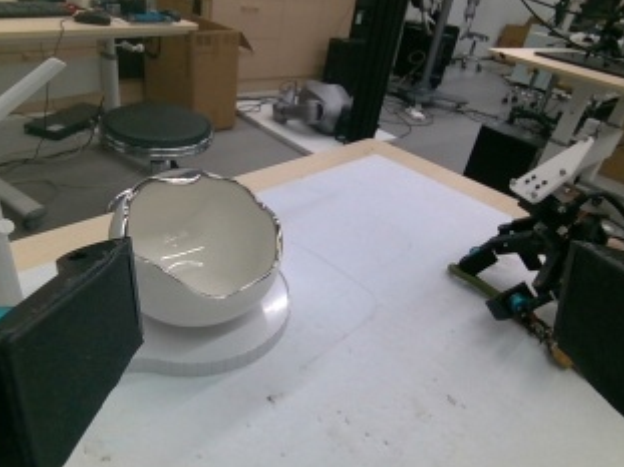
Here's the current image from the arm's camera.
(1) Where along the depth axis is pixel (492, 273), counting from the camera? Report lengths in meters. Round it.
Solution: 0.52
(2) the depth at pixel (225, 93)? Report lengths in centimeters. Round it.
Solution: 238
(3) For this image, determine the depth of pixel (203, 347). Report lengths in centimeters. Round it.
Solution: 34
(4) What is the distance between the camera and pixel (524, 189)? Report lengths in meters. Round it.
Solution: 0.40
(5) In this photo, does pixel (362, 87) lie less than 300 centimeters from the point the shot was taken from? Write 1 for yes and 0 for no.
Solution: 1
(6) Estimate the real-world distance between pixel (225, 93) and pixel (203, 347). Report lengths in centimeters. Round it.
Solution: 225
